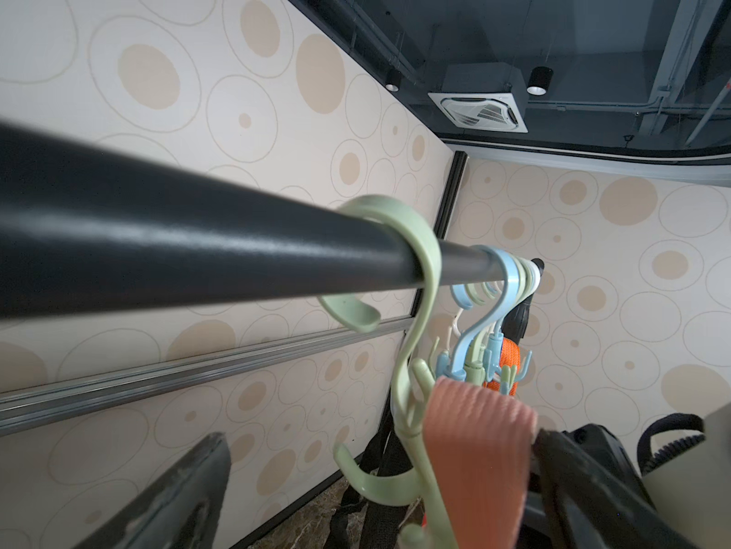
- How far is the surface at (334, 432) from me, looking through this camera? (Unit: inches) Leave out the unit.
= 34
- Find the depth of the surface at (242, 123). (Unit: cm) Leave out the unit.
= 44
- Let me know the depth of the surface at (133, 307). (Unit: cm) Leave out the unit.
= 4
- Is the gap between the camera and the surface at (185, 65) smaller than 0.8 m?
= Yes
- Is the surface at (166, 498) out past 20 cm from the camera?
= No
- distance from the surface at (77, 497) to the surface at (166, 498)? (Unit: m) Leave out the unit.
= 0.55
